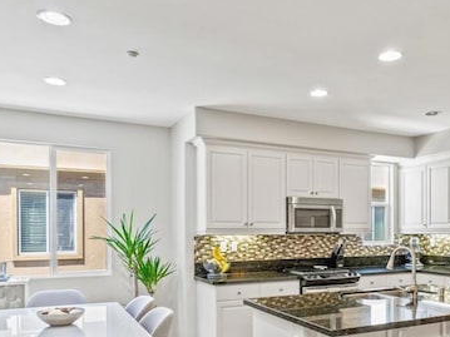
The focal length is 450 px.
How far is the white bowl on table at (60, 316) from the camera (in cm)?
295.1
